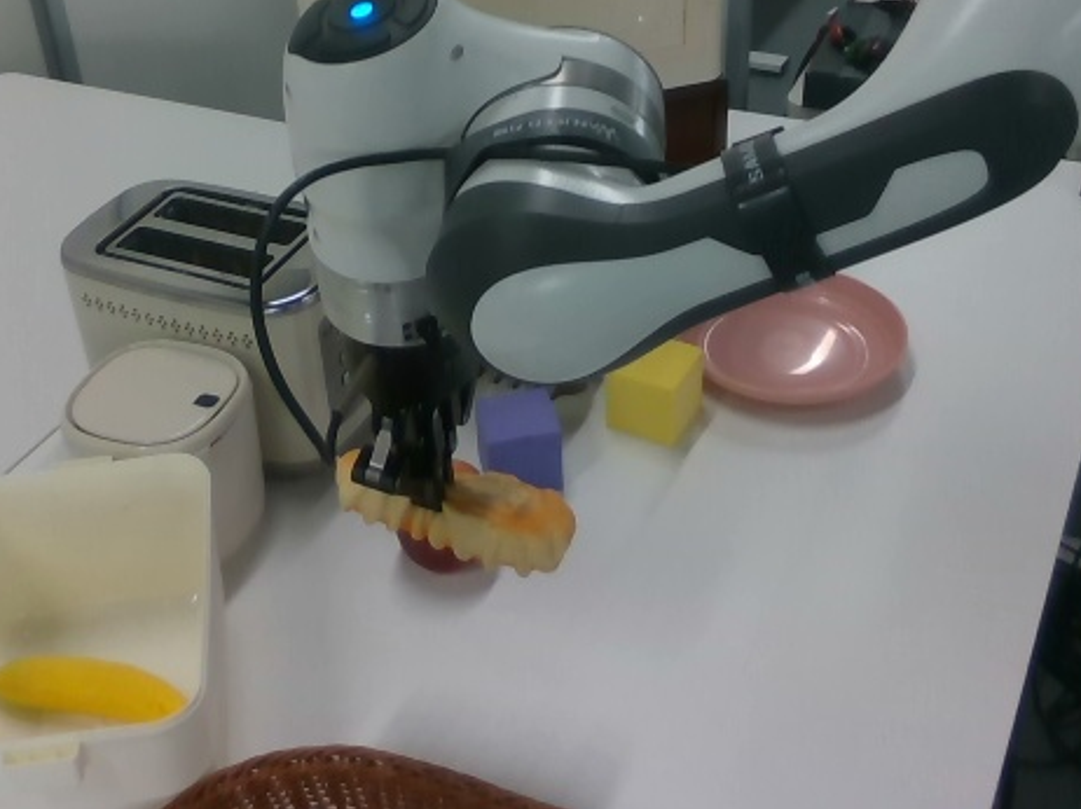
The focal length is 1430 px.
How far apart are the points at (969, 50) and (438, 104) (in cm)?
22.3
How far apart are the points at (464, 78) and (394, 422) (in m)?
0.23
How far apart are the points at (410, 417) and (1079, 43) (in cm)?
39.6
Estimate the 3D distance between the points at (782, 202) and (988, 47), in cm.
9.3
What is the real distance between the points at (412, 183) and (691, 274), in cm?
14.7
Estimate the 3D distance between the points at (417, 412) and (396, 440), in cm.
2.0
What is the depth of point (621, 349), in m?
0.59
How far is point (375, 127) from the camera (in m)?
0.63
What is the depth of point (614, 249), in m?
0.56
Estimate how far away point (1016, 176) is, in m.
0.54
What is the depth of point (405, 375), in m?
0.76
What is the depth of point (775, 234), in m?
0.56
